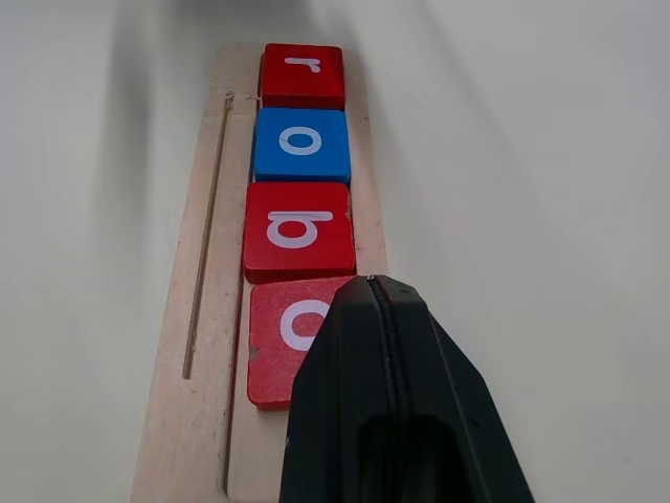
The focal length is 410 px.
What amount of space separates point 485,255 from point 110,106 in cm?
15.0

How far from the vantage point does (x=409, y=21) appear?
202 mm

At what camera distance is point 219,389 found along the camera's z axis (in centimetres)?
10.1

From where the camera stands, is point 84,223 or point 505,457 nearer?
point 505,457

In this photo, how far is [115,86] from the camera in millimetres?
165

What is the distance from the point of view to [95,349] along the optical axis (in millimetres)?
114

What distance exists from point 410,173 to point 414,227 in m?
0.024

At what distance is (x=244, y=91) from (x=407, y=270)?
0.095m

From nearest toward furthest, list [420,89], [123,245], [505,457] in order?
[505,457], [123,245], [420,89]

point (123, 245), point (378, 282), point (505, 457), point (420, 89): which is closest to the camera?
point (505, 457)

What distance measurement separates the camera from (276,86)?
0.152 m

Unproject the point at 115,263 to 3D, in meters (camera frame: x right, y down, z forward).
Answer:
(-0.066, 0.004, 0.127)

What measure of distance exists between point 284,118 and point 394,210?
50 mm

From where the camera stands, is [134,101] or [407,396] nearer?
[407,396]

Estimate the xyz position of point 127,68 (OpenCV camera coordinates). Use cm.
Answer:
(-8.4, -7.6, 17.1)

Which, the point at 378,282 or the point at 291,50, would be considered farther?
the point at 291,50

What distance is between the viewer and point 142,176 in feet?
0.472

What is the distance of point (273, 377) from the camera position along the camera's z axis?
0.308 feet

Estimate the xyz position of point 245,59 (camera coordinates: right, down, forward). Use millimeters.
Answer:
(-35, -81, 173)

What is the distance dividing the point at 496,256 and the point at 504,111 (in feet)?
0.241

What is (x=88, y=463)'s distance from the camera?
0.332 feet

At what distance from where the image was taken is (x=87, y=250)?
0.129 m

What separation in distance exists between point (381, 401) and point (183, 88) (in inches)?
6.02
